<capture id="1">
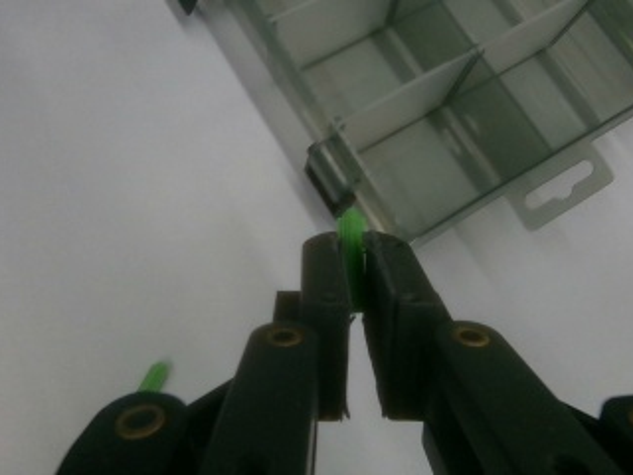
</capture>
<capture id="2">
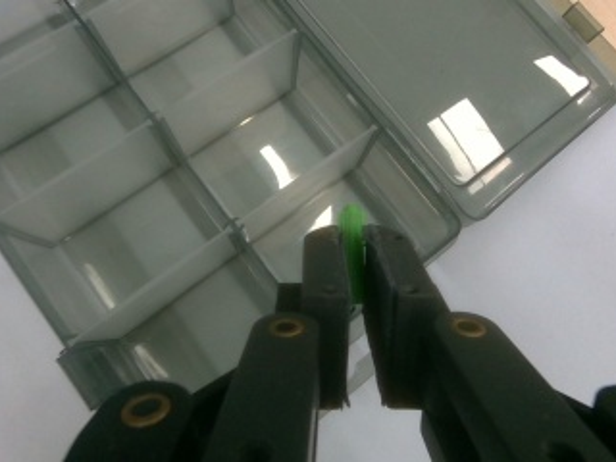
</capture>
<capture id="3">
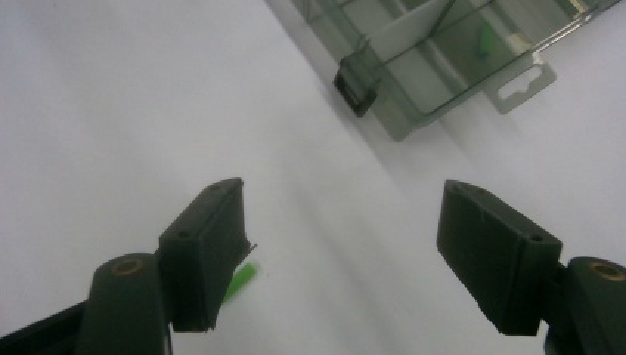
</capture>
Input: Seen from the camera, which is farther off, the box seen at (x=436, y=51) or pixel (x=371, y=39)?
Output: The box seen at (x=436, y=51)
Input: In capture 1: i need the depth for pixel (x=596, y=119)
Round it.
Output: Roughly 20 cm
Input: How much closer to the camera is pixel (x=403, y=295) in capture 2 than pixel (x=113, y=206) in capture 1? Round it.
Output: 11 cm
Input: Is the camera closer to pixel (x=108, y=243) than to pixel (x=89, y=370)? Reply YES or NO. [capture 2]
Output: NO
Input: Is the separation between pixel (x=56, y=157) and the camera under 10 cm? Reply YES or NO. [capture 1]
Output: NO
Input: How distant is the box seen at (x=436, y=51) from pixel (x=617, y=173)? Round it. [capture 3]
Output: Roughly 14 cm
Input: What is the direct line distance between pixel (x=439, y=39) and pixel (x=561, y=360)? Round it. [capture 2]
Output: Roughly 16 cm
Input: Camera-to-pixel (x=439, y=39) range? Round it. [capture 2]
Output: Roughly 20 cm
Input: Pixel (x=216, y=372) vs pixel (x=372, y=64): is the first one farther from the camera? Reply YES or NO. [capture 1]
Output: NO
